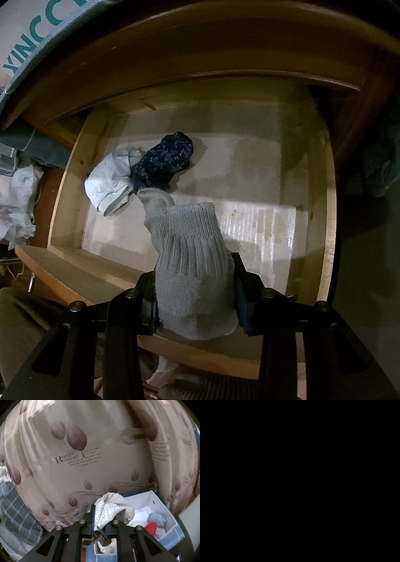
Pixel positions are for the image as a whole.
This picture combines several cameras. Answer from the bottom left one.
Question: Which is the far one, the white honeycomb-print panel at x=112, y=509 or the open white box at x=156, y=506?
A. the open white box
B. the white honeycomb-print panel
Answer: A

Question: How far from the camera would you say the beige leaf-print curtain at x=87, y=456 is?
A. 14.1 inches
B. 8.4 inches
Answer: A

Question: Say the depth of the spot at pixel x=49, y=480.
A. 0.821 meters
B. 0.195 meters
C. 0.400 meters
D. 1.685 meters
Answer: C

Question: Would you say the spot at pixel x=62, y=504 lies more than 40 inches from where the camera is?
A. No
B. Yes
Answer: A

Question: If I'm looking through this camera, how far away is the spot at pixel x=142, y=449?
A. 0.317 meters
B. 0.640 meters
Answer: A

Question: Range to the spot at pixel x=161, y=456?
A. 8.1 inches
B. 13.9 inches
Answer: A

